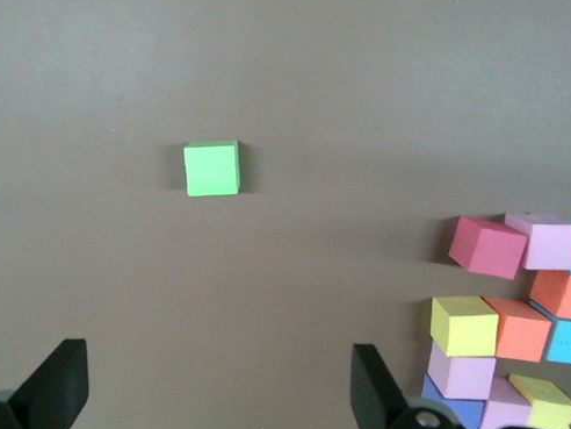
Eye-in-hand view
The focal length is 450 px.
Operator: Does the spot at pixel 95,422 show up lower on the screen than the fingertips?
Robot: yes
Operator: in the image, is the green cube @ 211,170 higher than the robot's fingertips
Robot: yes
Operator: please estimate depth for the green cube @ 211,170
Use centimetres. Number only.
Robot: 54.2
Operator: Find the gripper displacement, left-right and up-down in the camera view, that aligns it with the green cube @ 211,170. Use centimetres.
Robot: left by 3.5, up by 6.0
